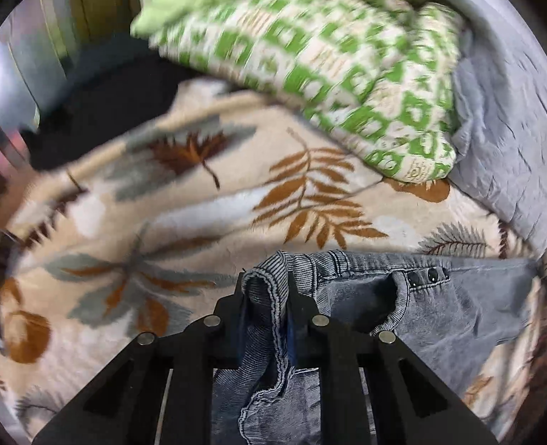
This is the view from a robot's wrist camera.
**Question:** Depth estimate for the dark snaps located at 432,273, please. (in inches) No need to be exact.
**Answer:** 7 inches

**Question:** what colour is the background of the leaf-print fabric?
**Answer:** It's beige.

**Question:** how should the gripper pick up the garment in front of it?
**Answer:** Pinch a raised fold of the fabric and lift slowly so it doesn't drag the bedding along.

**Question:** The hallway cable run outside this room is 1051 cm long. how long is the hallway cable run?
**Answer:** 1051 cm

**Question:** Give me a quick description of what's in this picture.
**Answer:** A black gripper is at a bunched-up dark grey-blue garment on leaf-print bedding, with other fabrics lying behind it.

